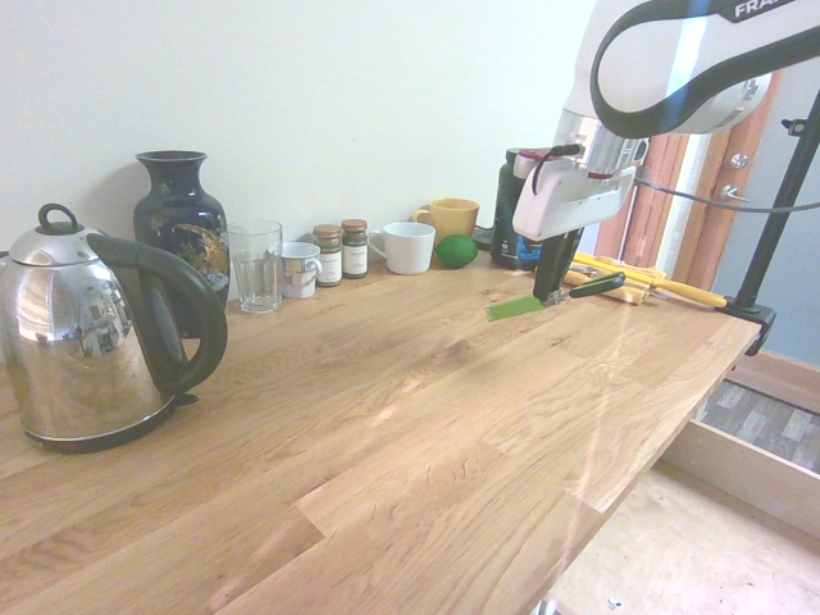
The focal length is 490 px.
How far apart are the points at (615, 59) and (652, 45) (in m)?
0.029
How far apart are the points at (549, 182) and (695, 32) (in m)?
0.176
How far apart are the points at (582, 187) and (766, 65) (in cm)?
21.8
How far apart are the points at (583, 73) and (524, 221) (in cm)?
15.9
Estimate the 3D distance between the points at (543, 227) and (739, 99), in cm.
19.4
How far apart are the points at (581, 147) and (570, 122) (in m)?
0.030
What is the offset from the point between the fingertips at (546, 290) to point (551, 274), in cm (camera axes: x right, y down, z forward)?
-0.2, -1.8, -2.9
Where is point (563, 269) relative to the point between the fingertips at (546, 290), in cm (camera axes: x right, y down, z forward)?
1.5, -2.5, -2.1
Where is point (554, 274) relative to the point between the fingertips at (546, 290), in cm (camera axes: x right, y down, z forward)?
0.1, -1.8, -3.2
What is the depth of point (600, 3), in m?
0.485
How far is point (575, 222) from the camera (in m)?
0.567
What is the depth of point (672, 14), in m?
0.361
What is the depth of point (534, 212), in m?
0.516
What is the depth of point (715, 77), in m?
0.353
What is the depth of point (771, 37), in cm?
32.8
